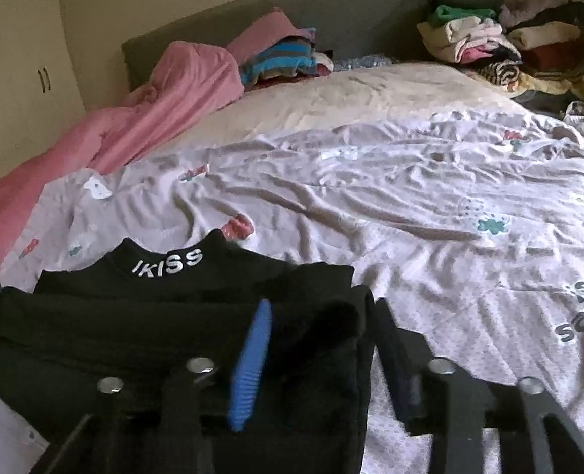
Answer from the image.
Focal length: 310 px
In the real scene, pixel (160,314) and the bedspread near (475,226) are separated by 294 millimeters, point to point.
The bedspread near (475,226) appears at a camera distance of 278 millimeters.
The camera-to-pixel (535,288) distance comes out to 193 millimeters.
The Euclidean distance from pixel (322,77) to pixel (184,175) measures 1112 millimeters.
